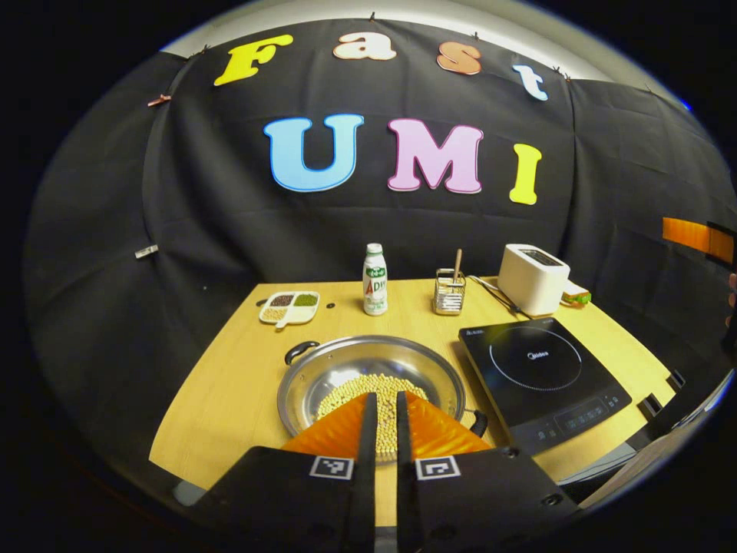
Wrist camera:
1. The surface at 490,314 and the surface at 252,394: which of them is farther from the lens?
The surface at 490,314
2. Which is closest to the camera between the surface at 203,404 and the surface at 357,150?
The surface at 203,404
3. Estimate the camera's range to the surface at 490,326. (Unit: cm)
48.7 cm
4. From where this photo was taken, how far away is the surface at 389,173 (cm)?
77.9 cm
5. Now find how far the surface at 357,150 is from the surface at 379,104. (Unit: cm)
21.6 cm
